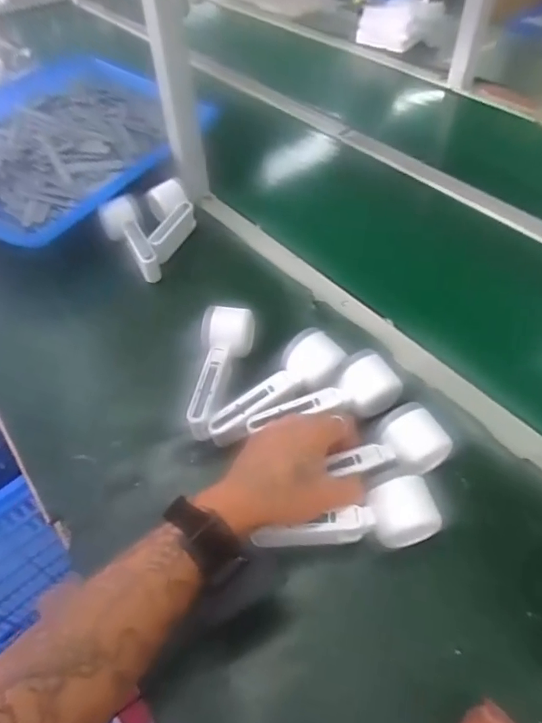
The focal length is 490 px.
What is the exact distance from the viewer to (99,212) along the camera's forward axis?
70.4 cm

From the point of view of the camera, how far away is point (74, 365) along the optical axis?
71.2cm

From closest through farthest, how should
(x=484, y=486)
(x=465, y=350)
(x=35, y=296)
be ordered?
(x=484, y=486)
(x=35, y=296)
(x=465, y=350)

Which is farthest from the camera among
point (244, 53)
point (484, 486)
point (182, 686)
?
point (244, 53)

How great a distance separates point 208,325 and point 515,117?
894 mm

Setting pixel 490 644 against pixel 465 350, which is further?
pixel 465 350

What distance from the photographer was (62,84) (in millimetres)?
866

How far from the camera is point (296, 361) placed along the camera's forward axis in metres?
0.517

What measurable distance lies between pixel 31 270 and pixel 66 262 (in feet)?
0.153

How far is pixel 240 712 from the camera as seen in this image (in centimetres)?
38.2

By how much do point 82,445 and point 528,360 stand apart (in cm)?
72.9

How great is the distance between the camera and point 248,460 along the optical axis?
16.46 inches

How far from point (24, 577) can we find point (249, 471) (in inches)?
30.26

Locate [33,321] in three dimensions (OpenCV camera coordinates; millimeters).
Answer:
(-327, -55, 680)

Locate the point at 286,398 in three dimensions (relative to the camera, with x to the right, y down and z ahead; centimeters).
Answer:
(1.6, 3.8, 50.7)

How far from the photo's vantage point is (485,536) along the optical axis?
45.0 cm

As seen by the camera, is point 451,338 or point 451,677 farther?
point 451,338

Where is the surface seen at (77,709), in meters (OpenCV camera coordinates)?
(-0.118, 0.213, 0.302)

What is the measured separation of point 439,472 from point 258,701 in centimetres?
25.6

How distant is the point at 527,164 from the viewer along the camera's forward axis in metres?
1.069

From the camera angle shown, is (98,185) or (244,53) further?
(244,53)

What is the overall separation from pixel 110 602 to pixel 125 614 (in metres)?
0.014

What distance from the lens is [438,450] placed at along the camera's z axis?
0.459m
